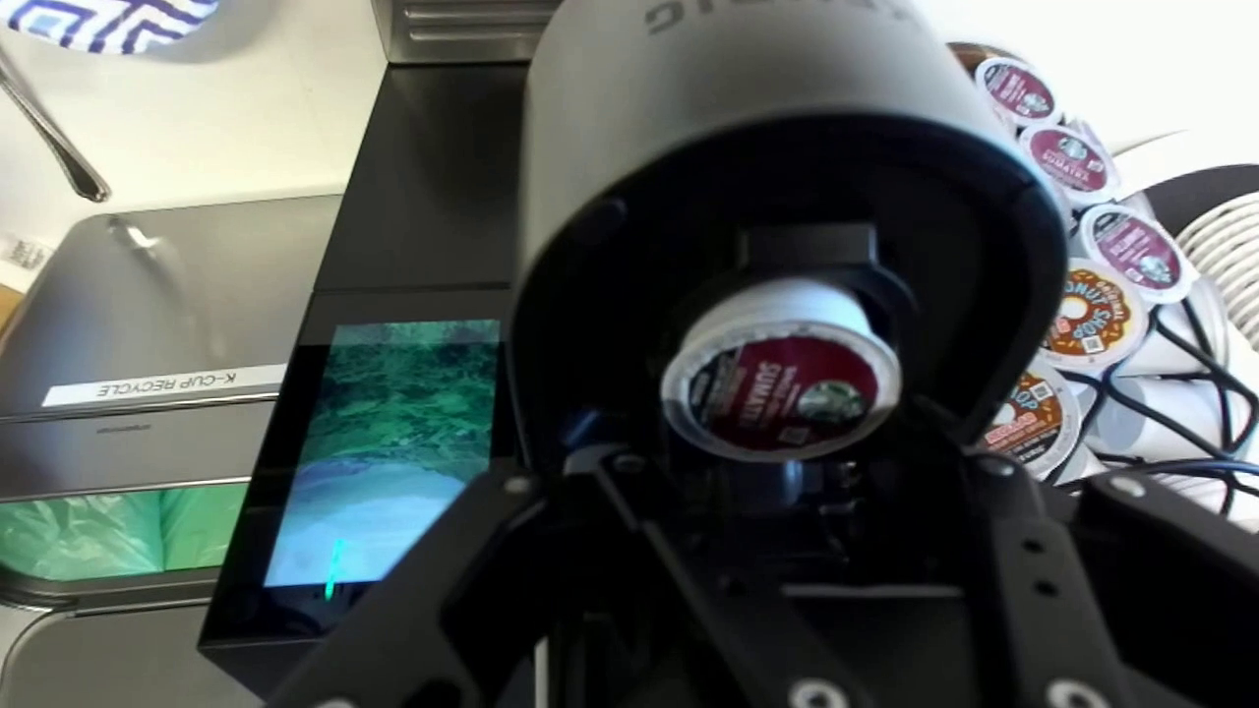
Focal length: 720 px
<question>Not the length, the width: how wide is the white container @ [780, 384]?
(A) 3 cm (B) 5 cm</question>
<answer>(B) 5 cm</answer>
